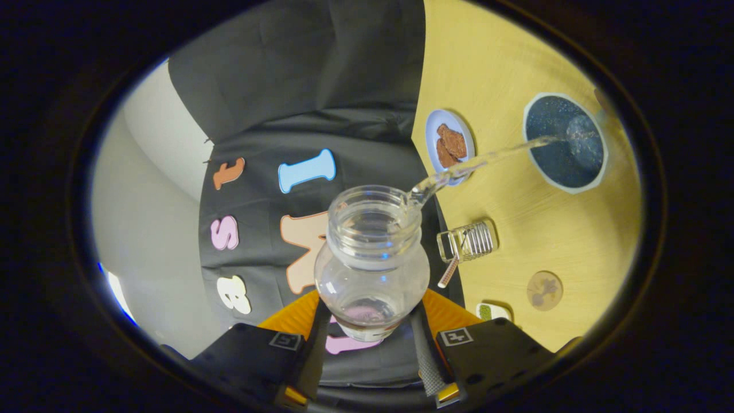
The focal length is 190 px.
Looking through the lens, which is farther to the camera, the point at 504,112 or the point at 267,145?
the point at 267,145

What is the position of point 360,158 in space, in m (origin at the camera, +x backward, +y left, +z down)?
(-0.796, 0.049, -0.278)

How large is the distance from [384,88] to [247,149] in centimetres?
97.1

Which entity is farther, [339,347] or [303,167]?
[303,167]

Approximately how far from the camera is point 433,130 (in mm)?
436

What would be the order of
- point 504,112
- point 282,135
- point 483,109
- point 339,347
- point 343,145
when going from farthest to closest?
point 282,135 > point 343,145 > point 339,347 > point 483,109 > point 504,112

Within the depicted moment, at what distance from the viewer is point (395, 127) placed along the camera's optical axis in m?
0.833

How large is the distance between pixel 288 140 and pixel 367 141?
47.8 cm

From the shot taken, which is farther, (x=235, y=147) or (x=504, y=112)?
(x=235, y=147)

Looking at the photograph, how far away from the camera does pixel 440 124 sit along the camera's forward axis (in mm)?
396

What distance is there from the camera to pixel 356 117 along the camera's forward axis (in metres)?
0.881

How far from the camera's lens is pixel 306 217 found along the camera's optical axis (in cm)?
74.5

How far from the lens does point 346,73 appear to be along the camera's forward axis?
0.695 meters

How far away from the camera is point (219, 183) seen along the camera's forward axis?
0.945 m

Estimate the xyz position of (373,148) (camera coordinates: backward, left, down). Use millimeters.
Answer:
(-794, -7, -334)

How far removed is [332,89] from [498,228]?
41.89 inches

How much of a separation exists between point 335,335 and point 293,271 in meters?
0.345

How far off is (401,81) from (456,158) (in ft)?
2.455

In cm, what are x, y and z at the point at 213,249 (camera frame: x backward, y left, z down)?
(-78.3, 91.3, 23.6)

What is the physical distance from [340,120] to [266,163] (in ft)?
1.639

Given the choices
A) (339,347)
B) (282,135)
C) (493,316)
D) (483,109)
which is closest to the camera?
(483,109)

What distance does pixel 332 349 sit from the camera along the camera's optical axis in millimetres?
560

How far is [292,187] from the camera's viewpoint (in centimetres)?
82.0
